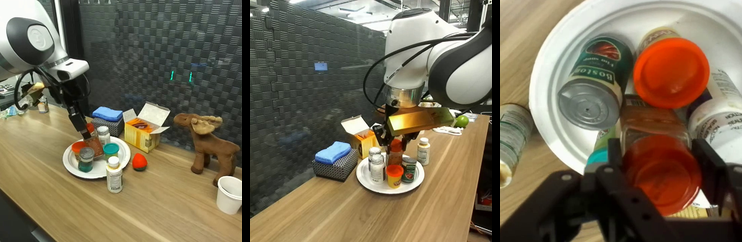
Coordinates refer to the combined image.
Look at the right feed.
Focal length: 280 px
Which is nearer to us in this shot, the spot at pixel (520, 89) or the orange-lidded tub @ (672, 72)?
The orange-lidded tub @ (672, 72)

What's the length of the vector from the spot at pixel (689, 37) to the green can @ (602, 71), in centimetres?
9 centimetres

Is the spot at pixel (715, 28) in front of the red-capped bottle @ (651, 121), as seen from the camera?
No

